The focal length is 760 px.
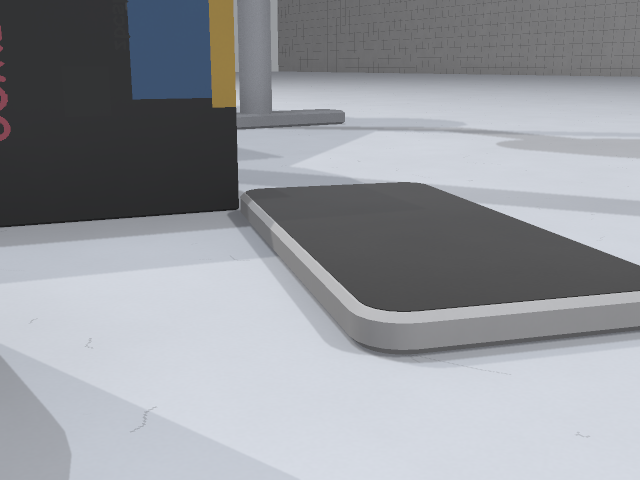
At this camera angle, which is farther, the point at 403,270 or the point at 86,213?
the point at 86,213

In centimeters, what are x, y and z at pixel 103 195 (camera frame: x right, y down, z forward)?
(-7.3, -1.5, 25.7)

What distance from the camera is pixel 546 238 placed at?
0.634 feet

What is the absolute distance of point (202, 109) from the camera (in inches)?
10.35

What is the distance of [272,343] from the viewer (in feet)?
0.473

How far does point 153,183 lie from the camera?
0.262 metres

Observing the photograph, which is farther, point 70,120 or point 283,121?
point 283,121

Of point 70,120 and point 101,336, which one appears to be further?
point 70,120

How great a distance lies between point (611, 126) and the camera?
633 millimetres

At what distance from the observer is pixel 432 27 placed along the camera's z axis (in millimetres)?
3826

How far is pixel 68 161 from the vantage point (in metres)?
0.250

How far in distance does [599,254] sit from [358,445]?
0.097m

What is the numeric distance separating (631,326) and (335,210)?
0.339 feet

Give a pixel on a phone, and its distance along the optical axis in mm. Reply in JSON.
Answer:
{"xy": [440, 268], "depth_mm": 165}

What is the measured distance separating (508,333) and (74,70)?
0.170 m

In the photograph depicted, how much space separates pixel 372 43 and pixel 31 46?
4.184 metres

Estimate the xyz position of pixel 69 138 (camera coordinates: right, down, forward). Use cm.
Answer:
(-8.2, -3.3, 24.9)

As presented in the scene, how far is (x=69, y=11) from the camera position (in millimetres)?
241
